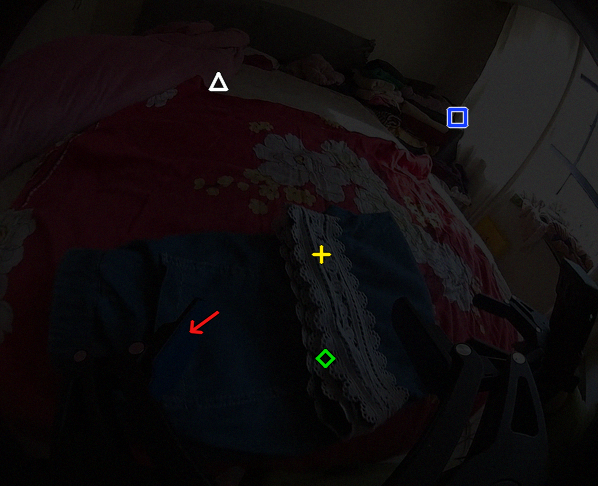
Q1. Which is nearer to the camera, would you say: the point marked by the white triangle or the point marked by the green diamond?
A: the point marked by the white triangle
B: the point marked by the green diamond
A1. B

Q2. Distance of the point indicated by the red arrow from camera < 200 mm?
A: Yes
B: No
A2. A

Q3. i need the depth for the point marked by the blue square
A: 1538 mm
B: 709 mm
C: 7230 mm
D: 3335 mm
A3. A

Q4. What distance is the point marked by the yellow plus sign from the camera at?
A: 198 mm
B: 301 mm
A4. A

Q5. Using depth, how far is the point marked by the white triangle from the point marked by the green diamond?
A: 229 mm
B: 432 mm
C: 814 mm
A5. C

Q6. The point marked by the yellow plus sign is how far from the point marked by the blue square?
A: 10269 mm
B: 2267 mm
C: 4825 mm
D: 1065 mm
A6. B

